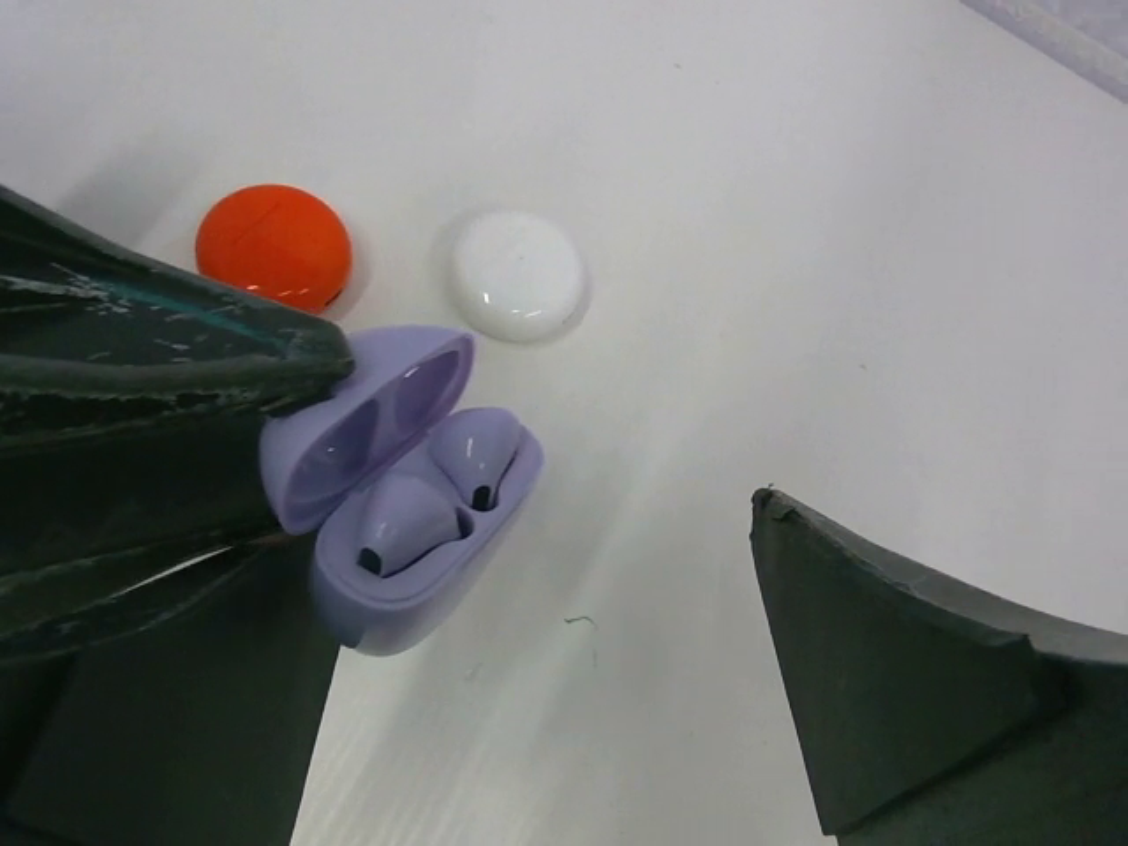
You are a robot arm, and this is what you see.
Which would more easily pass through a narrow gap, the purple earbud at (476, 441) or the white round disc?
the purple earbud
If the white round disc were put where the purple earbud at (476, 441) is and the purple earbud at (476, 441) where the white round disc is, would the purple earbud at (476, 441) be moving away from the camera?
yes
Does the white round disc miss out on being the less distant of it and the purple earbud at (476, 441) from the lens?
yes
